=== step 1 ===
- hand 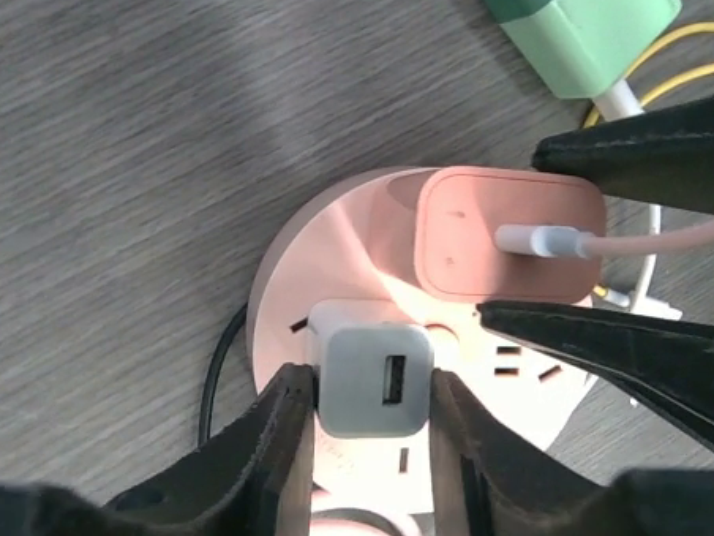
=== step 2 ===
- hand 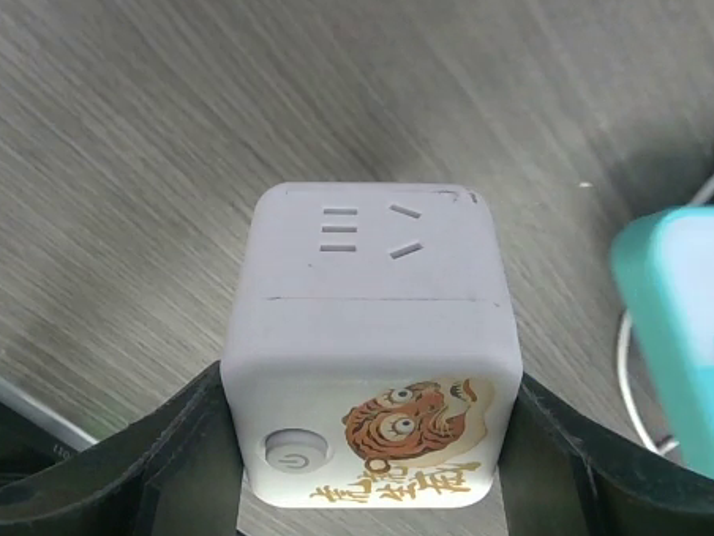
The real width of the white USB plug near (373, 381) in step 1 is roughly 0.026 meters.
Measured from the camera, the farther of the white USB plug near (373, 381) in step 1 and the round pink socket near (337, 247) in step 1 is the round pink socket.
